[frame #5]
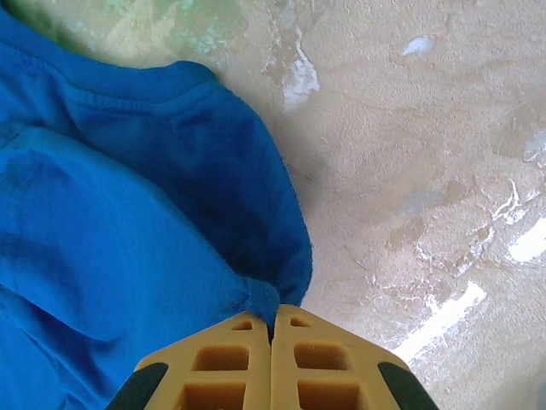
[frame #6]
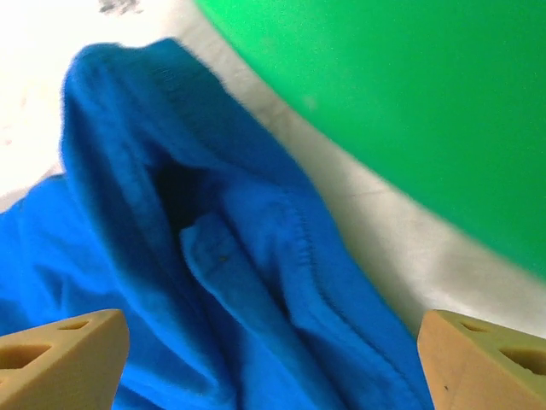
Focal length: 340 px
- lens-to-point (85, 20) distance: 16.0 cm
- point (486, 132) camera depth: 9.0 cm
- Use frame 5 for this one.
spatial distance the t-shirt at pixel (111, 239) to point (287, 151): 10.9 cm
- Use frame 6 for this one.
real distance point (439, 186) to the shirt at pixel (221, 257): 8.0 cm
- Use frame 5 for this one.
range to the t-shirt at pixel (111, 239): 18.4 cm
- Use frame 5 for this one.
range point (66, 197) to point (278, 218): 12.8 cm
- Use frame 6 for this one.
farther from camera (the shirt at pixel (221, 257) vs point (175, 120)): The shirt at pixel (221, 257)
